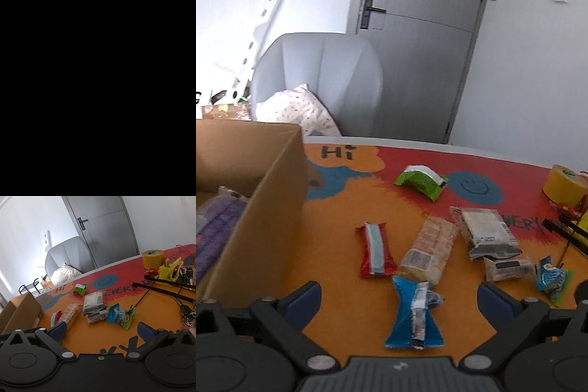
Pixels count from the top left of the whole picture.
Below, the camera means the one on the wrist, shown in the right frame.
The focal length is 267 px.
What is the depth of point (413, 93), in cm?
181.5
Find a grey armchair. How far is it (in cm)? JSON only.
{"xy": [320, 81], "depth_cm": 87.3}
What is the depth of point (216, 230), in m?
0.176
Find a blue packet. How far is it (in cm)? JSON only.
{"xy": [414, 315], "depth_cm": 19.4}
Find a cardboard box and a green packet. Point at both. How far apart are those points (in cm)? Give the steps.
Cardboard box: at (270, 210), depth ~ 17.7 cm
Green packet: at (420, 180), depth ~ 35.8 cm
Difference across the image ~ 13.1 cm
Depth difference = 35.8 - 17.7 = 18.1 cm
Distance = sqrt(difference across the image**2 + depth difference**2) = sqrt(13.1**2 + 18.1**2) = 22.3 cm
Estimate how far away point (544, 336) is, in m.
0.083
